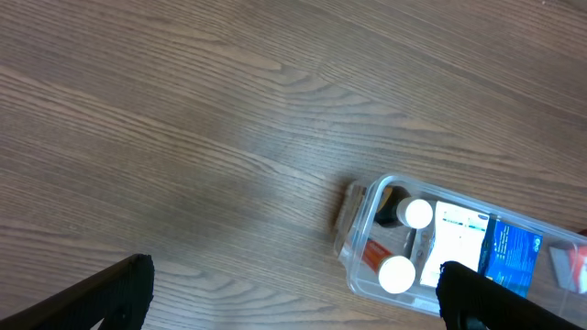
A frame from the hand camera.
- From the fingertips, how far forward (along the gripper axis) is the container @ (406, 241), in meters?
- Roughly 0.259 meters.
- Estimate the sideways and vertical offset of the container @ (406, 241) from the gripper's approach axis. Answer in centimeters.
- Right 15.8 centimeters and down 20.8 centimeters.
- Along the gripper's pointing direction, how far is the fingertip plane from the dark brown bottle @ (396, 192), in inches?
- Roughly 8.7 inches.
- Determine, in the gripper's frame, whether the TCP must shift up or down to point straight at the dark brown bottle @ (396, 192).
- Down.
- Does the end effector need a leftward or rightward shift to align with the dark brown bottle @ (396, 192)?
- Right.
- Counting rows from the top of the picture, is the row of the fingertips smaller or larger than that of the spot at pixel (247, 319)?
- Smaller.
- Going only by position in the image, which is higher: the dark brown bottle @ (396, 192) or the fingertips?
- The dark brown bottle @ (396, 192).
